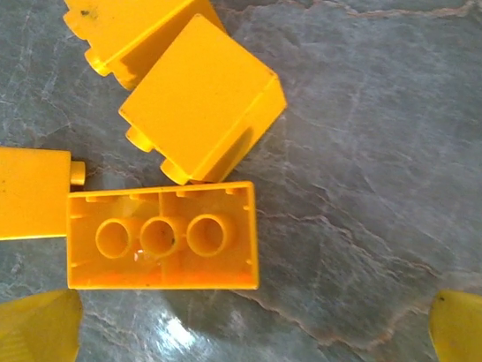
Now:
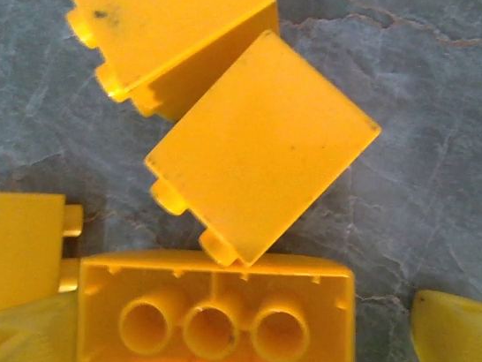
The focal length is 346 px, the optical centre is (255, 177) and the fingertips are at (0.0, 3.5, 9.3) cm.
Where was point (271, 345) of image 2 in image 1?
[204, 246]
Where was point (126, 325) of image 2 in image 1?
[100, 239]
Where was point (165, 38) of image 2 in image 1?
[129, 25]
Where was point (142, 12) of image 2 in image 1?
[112, 9]
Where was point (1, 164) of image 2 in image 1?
[25, 137]
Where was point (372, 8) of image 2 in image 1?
out of view
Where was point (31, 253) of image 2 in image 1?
[47, 194]
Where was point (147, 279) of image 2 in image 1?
[115, 205]
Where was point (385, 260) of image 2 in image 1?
[314, 187]
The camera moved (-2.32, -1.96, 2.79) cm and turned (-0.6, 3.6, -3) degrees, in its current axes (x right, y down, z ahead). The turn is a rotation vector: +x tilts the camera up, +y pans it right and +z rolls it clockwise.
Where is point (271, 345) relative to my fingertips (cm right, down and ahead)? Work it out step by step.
Same point in image 1: (204, 246)
Lens distortion: small
With the camera's turn undone = (204, 246) rotated by (0.6, -3.6, 3) degrees = (178, 240)
Shift in y = 240 − 345 = -105 px
Pixels from centre = 240 − 177 = 63 px
Depth = (focal length × move down − pixels from centre × move ahead) ÷ shift = (346 × (-1.96) − 63 × 2.79) ÷ (-105) = (-678.16 − 175.77) ÷ (-105) = -853.93 ÷ (-105) = 8.1 cm
Right of the camera = (x − centre x) × depth ÷ focal length = (271 − 255) × 8.1 ÷ 346 = 0.4 cm
Down from the camera = (y − centre y) × depth ÷ focal length = (345 − 177) × 8.1 ÷ 346 = 3.9 cm
Offset = (right, down, depth) − fingertips = (0.4, 3.9, 8.1) − (0.0, 3.5, 9.3) = (0.4, 0.4, -1.2) cm
If I closed now, would that point be between the fingertips? yes
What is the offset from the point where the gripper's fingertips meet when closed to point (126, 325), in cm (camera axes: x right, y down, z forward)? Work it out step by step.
Same point in image 1: (100, 239)
Lens distortion: small
With the camera's turn undone = (100, 239) rotated by (0.6, -3.6, 3) degrees = (70, 228)
Shift in y = 228 − 325 = -97 px
Pixels from centre = 228 − 177 = 51 px
Depth = (focal length × move down − pixels from centre × move ahead) ÷ shift = (346 × (-1.96) − 51 × 2.79) ÷ (-97) = (-678.16 − 142.29) ÷ (-97) = -820.45 ÷ (-97) = 8.5 cm
Right of the camera = (x − centre x) × depth ÷ focal length = (126 − 255) × 8.5 ÷ 346 = -3.2 cm
Down from the camera = (y − centre y) × depth ÷ focal length = (325 − 177) × 8.5 ÷ 346 = 3.6 cm
Offset = (right, down, depth) − fingertips = (-3.2, 3.6, 8.5) − (0.0, 3.5, 9.3) = (-3.2, 0.1, -0.8) cm
If I closed now, would that point be between the fingertips? maybe
